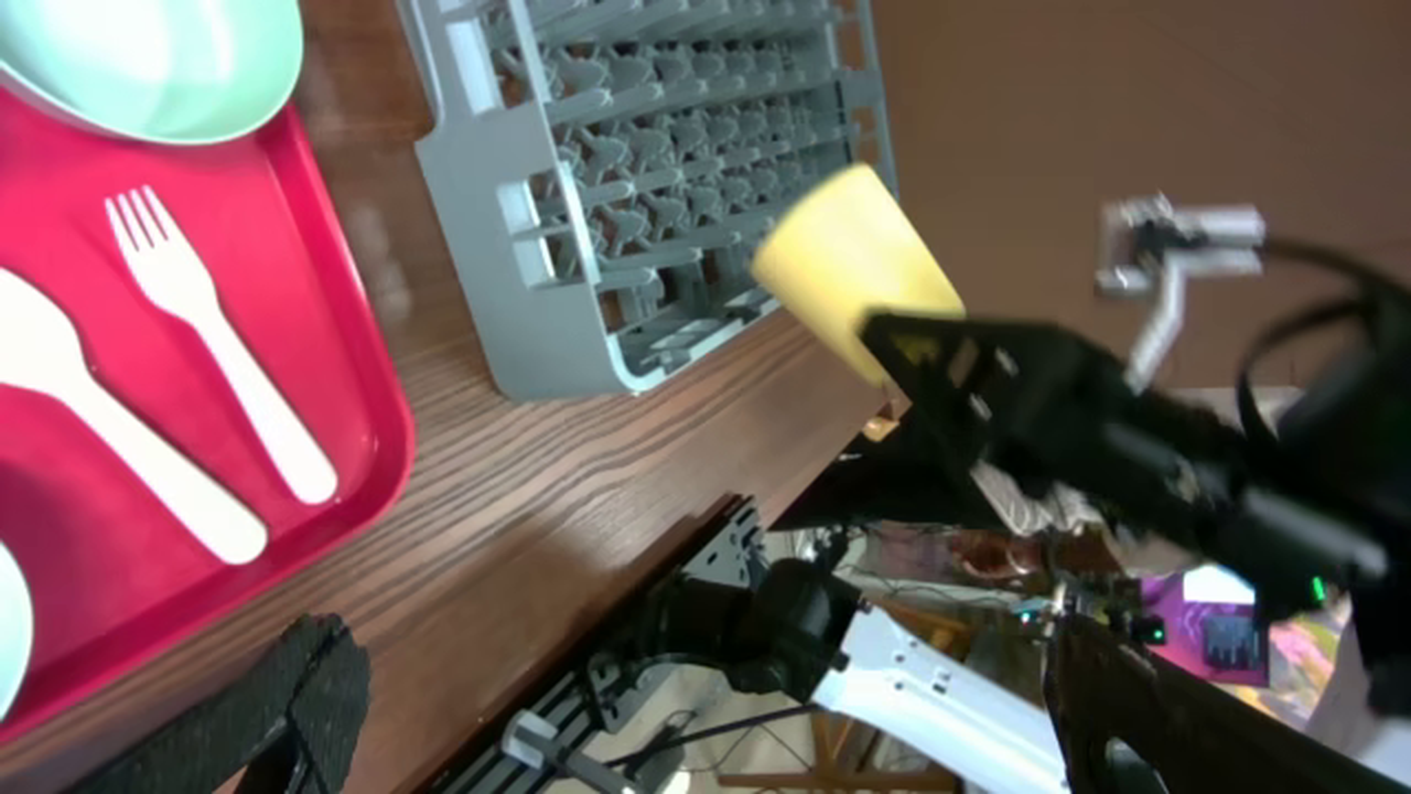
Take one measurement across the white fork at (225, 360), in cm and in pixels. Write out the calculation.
True span ≈ 15.6 cm
Edge pixels: (119, 194), (317, 502)
Span in the image = √((317 - 119)² + (502 - 194)²) = 366 px
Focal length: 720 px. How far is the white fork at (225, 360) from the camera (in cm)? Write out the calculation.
Distance from the camera = focal length · true span / span in the image = 720 · 15.6 / 366 = 30.7 cm
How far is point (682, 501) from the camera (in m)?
0.608
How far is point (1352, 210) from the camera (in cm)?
63.8
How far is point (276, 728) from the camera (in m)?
0.077
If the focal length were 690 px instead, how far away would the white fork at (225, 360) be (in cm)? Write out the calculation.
Distance from the camera = focal length · true span / span in the image = 690 · 15.6 / 366 = 29.4 cm
